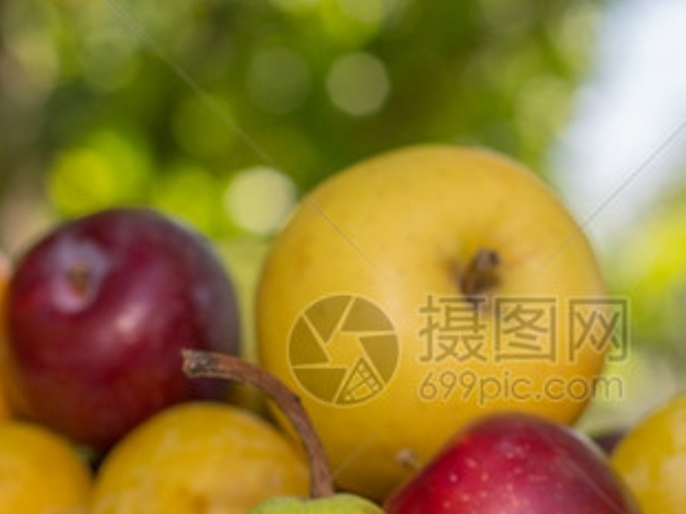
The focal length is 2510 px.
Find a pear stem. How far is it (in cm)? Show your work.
Pixel: (279, 400)
Edges: (184, 349), (331, 468)
Apparent size = √((331 - 184)² + (468 - 349)²) = 189 px
Actual size ≈ 3.6 cm
Depth = focal length · actual size / apparent size = 2510 · 3.6 / 189 = 47.8 cm
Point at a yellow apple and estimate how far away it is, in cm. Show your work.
Pixel: (431, 305)
Edges: (259, 358), (594, 257)
Apparent size = √((594 - 259)² + (358 - 257)²) = 350 px
Actual size ≈ 7.2 cm
Depth = focal length · actual size / apparent size = 2510 · 7.2 / 350 = 51.6 cm
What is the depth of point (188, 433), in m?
0.509
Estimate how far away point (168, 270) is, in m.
0.536
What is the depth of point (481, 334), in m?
0.516
